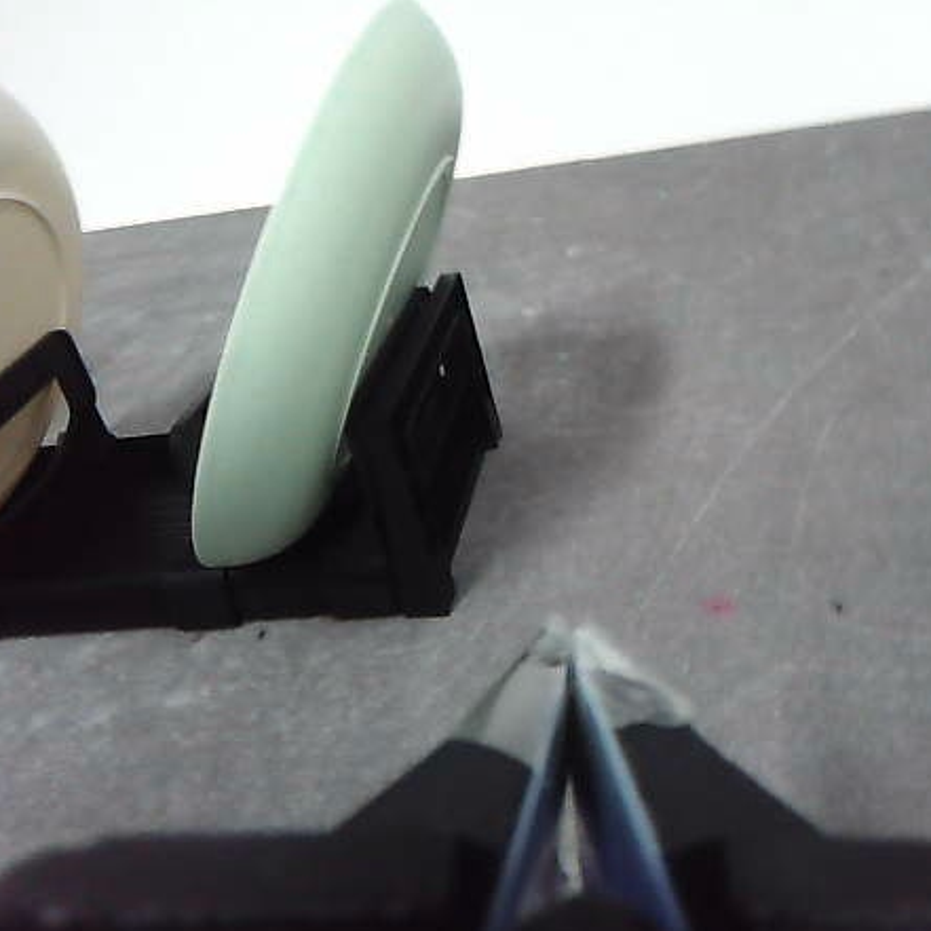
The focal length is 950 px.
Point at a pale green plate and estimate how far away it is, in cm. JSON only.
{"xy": [340, 254], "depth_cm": 24.7}
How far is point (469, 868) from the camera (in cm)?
6.3
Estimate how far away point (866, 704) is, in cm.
26.6
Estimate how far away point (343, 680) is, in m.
0.310
